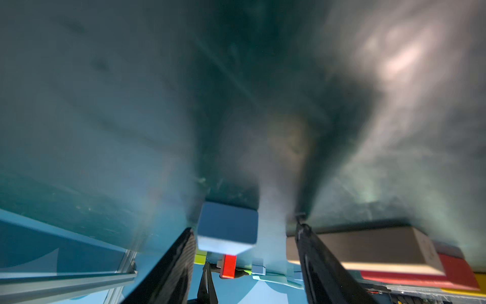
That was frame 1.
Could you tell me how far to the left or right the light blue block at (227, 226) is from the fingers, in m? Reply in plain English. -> My estimate is 0.012 m to the left.
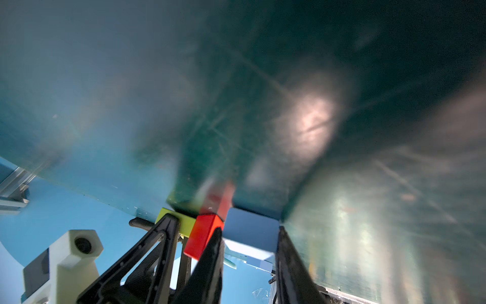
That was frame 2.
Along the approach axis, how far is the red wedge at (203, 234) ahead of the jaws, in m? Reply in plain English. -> Roughly 0.027 m ahead of the tips.
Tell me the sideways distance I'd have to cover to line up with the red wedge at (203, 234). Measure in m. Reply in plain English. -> Just about 0.034 m to the left.
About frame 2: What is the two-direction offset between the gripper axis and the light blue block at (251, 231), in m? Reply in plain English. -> Just 0.000 m to the right and 0.016 m up.
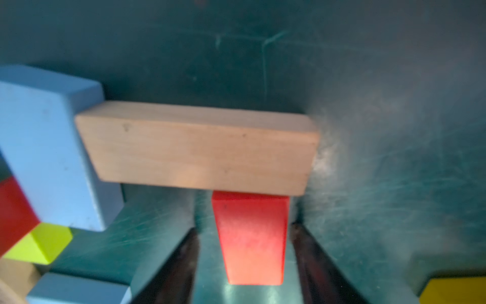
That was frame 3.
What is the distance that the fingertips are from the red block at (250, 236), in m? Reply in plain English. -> Distance is 0.025 m.
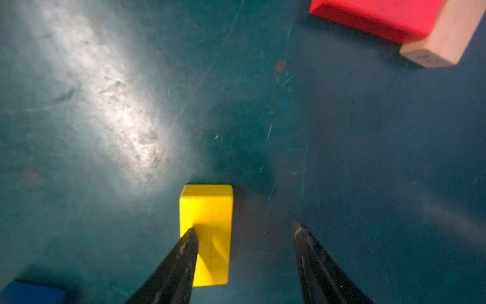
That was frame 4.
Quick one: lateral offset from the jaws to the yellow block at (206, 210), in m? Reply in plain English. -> I'd say 0.024 m to the left.
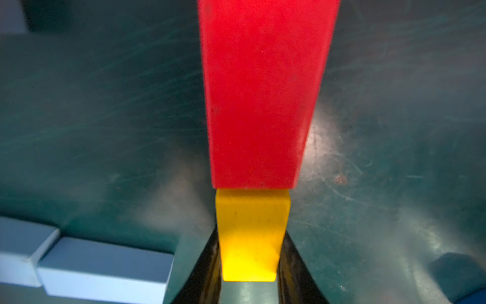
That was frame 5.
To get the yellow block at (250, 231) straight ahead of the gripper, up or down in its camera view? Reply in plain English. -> I'd say up.
